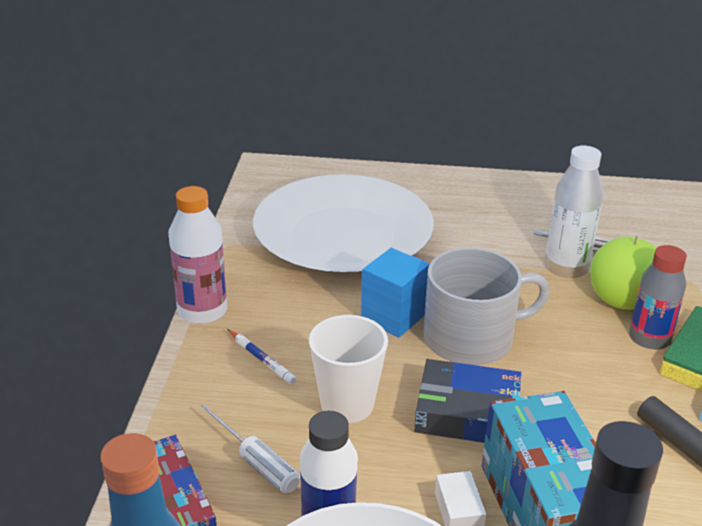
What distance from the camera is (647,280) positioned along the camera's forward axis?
933mm

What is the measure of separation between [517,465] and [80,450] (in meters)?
1.12

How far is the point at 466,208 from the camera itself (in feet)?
3.88

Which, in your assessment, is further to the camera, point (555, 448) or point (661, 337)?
point (661, 337)

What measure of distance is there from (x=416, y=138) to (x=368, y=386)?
1868 mm

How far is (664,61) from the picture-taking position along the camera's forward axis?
3.12m

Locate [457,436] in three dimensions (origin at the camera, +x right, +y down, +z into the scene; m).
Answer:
(0.096, 0.155, 0.854)

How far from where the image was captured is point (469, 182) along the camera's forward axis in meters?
1.23

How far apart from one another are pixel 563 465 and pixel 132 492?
351 mm

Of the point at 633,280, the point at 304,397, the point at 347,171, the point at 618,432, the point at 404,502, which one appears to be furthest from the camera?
the point at 347,171

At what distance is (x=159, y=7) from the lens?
3.46 metres

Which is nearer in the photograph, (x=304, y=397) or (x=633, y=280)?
(x=304, y=397)

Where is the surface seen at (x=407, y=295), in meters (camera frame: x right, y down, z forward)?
(0.057, 0.033, 0.952)

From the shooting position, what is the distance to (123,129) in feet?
8.77

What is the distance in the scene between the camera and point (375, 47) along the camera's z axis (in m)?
3.18

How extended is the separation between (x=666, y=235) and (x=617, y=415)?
0.33 meters

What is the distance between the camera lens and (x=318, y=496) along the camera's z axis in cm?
72.4
